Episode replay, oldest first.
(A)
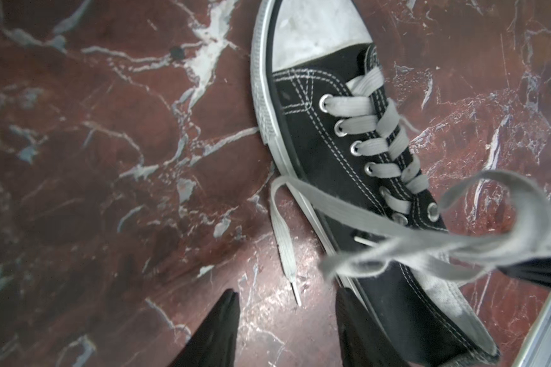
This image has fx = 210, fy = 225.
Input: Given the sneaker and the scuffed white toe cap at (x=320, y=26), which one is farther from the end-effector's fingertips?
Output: the scuffed white toe cap
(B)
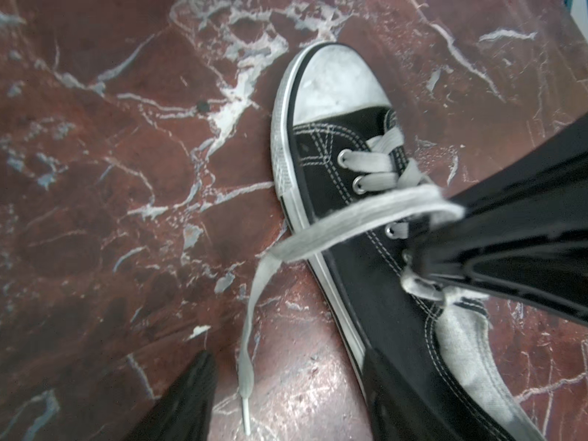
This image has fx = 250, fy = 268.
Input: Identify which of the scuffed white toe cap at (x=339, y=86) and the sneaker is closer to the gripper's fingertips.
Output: the sneaker
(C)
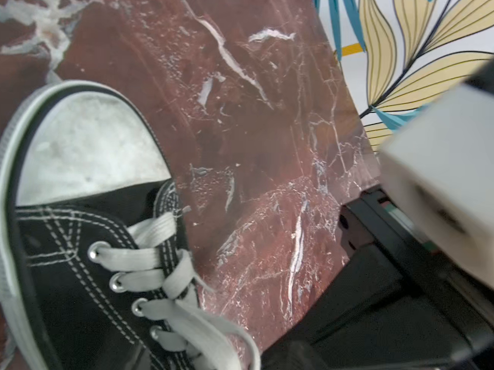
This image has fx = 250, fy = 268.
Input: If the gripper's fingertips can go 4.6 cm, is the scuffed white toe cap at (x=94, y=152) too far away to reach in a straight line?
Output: yes
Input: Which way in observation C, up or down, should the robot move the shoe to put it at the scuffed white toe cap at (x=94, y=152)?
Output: up
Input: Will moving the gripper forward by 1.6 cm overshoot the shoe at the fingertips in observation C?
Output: no
